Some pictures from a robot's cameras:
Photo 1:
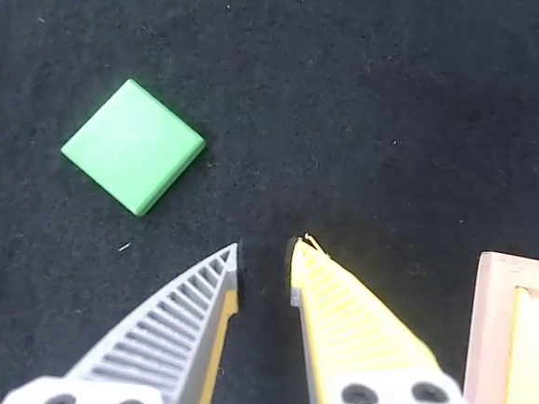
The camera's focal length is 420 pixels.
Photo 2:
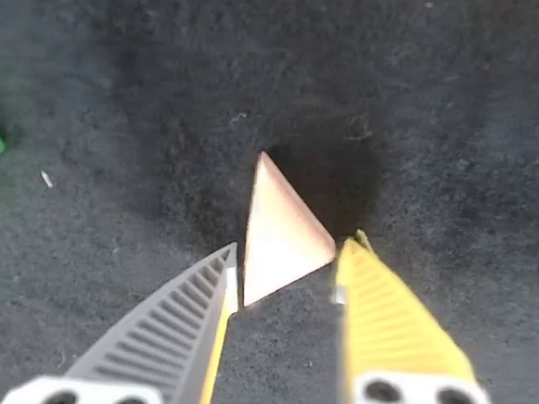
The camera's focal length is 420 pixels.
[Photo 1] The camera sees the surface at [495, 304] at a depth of 0.144 m.
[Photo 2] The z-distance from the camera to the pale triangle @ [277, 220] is 0.110 m.
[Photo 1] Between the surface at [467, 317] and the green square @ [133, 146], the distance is 0.127 m.
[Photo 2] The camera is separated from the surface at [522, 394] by 0.141 m.
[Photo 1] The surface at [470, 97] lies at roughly 0.156 m from the camera.
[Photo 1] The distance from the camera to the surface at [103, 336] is 0.140 m.
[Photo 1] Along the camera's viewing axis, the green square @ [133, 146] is 0.139 m out.
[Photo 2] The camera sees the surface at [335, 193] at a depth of 0.111 m.
